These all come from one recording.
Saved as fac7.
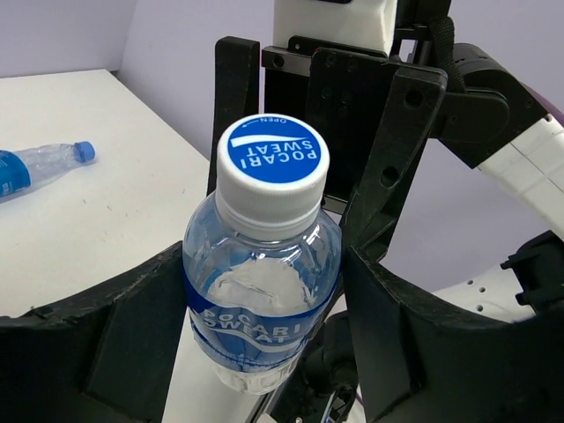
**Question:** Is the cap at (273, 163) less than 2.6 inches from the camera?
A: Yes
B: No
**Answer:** B

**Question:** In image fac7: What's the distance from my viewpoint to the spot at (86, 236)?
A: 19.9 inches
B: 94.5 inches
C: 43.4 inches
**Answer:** A

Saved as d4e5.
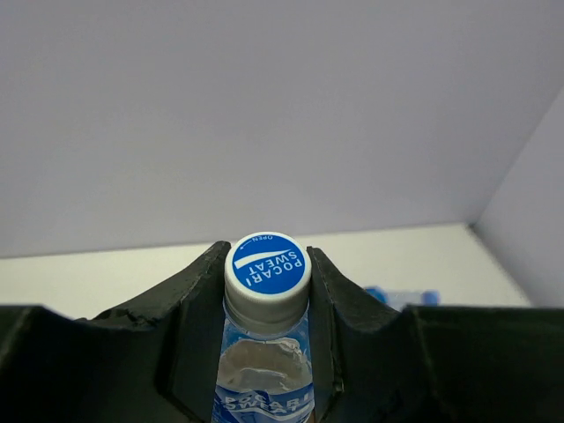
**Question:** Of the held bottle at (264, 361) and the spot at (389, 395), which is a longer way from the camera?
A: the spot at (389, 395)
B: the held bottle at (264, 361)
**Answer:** B

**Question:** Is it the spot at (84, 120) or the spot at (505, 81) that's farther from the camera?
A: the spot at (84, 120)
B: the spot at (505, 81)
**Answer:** B

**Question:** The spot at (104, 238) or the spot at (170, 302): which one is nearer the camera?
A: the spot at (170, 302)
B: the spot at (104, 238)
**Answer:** A

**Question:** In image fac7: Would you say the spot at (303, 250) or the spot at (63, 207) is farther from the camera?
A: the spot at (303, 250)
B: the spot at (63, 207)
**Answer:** B

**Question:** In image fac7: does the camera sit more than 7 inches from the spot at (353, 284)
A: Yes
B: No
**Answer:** B

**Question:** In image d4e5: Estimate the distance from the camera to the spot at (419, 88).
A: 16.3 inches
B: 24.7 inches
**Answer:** B

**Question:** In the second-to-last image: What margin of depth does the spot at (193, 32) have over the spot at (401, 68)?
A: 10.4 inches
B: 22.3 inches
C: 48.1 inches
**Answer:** B

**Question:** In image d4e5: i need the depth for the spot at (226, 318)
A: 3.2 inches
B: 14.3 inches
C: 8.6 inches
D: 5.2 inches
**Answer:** D

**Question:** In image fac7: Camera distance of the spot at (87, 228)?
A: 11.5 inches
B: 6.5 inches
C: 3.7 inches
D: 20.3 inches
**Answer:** D

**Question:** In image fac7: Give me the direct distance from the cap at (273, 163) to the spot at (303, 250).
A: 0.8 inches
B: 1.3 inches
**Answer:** B

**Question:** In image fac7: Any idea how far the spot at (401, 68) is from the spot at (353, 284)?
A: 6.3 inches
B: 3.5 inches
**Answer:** B

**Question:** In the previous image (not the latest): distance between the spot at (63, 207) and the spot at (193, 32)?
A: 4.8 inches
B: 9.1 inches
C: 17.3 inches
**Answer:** C

